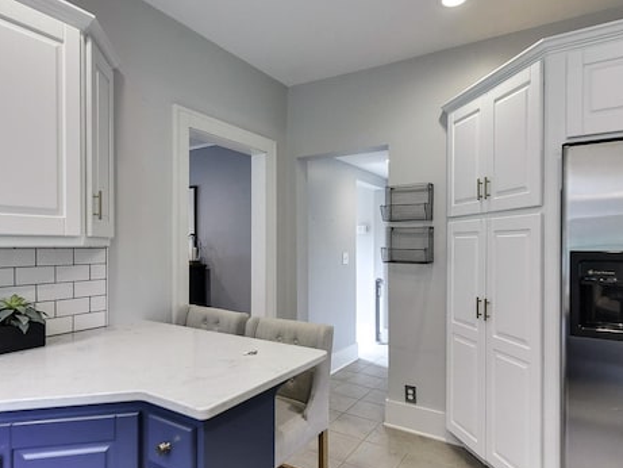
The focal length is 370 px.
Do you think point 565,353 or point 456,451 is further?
point 456,451

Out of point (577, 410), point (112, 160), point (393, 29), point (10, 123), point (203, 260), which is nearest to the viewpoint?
point (10, 123)

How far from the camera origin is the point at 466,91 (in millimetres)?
2266

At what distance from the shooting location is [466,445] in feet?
7.25

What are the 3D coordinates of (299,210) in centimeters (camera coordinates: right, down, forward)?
(-10, -20, 323)

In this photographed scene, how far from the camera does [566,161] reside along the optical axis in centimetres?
164

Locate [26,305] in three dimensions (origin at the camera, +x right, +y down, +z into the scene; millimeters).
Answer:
(-1149, 288, 1502)

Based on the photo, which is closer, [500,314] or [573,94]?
[573,94]

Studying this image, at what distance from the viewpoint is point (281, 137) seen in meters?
3.19

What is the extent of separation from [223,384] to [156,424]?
8.6 inches

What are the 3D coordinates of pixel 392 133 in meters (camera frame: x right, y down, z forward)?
(0.61, -0.75, 2.81)

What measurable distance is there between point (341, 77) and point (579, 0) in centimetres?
156

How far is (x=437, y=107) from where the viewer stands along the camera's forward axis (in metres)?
2.62

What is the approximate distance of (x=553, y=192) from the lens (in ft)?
5.68

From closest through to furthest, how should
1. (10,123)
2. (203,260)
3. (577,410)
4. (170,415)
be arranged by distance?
(170,415) → (10,123) → (577,410) → (203,260)

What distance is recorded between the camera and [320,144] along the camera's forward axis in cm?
310

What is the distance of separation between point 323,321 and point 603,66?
9.84 feet

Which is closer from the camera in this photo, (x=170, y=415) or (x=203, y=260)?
(x=170, y=415)

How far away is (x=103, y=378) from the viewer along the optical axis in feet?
3.79

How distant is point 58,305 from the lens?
172cm

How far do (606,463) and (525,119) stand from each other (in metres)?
1.58

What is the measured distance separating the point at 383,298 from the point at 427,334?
9.46 ft

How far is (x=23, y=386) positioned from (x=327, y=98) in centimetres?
272
